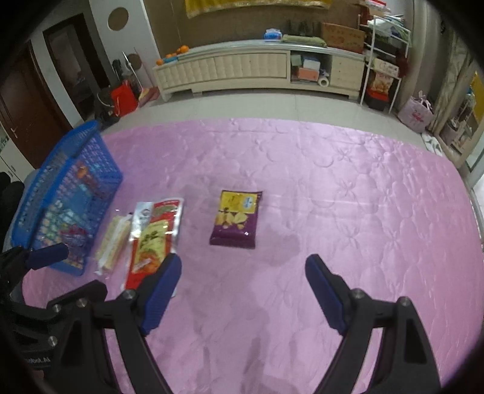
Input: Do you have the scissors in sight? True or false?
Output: false
